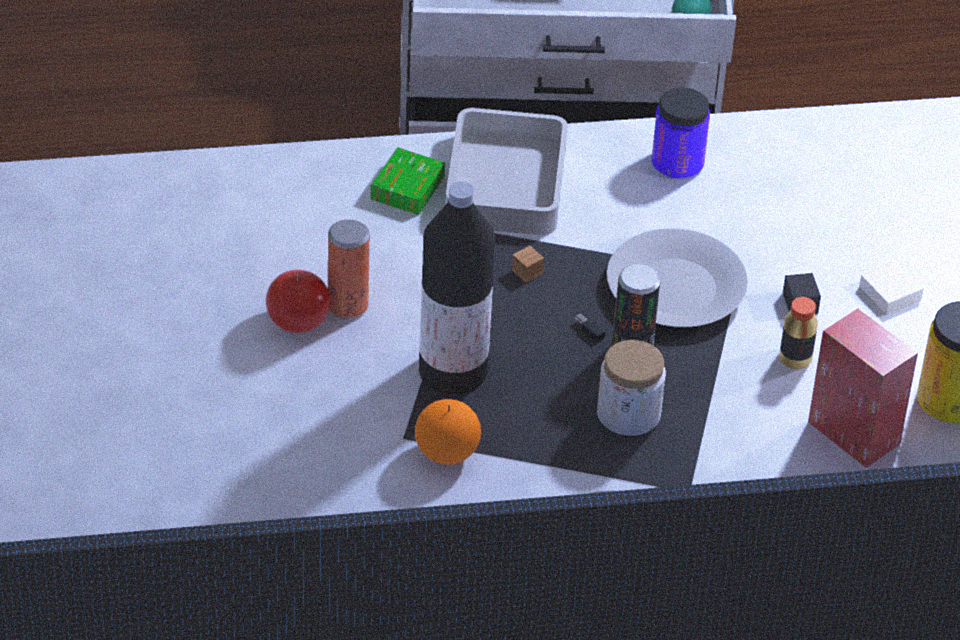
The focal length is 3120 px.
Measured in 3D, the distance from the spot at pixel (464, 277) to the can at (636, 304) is 0.8 feet.
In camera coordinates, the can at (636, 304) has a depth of 12.8 feet.
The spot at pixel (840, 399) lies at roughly 12.6 feet from the camera.
